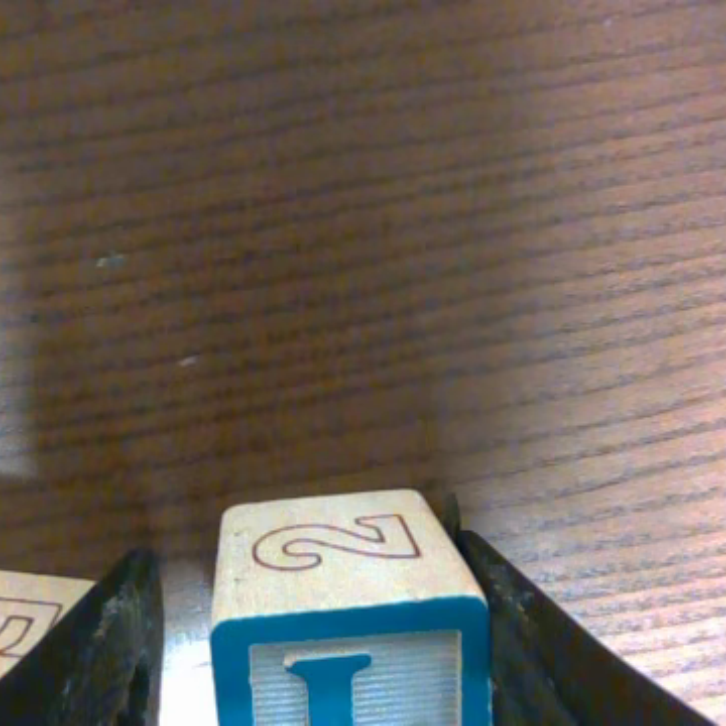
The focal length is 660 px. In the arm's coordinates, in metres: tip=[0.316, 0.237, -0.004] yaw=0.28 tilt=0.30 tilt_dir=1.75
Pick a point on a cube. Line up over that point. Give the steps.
Cube: pixel (347, 606)
Where the gripper would land: (288, 600)
Offset right in the image ≈ 0.005 m
Offset up in the image ≈ 0.011 m
Image right, in the arm's axes = (cos(yaw), sin(yaw)) = (cos(0.28), sin(0.28)) = (0.961, 0.276)
Image up, in the arm's axes = (-sin(yaw), cos(yaw)) = (-0.276, 0.961)
Move = offset right * image right + offset up * image up = 0.005 * (0.961, 0.276) + 0.011 * (-0.276, 0.961) = (0.002, 0.012) m
Goal = tip + move = (0.316, 0.237) + (0.002, 0.012) = (0.318, 0.249) m
Distance to move = sqrt(0.002^2 + 0.012^2) = 0.012 m
Lined up to begin with (within 0.02 m)? 0.012 < 0.02, so yes
